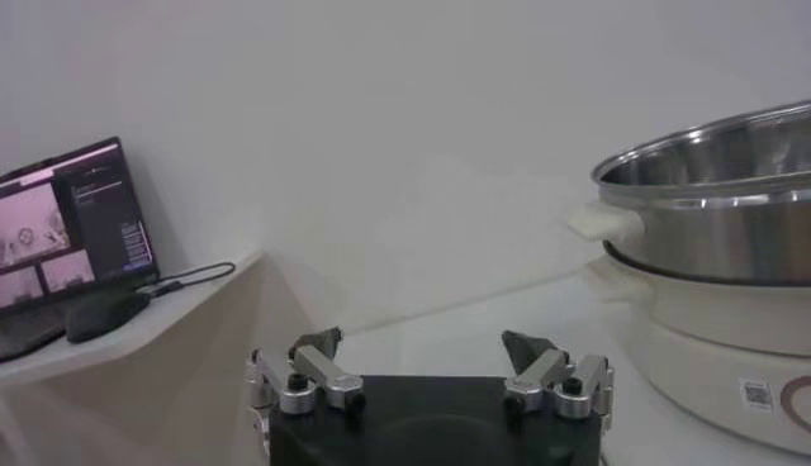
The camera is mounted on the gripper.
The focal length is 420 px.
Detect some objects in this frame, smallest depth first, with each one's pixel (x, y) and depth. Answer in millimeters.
stainless steel steamer basket: [727, 200]; 270 mm
white electric steamer pot: [705, 232]; 289 mm
black computer mouse: [99, 314]; 477 mm
black laptop: [74, 229]; 727 mm

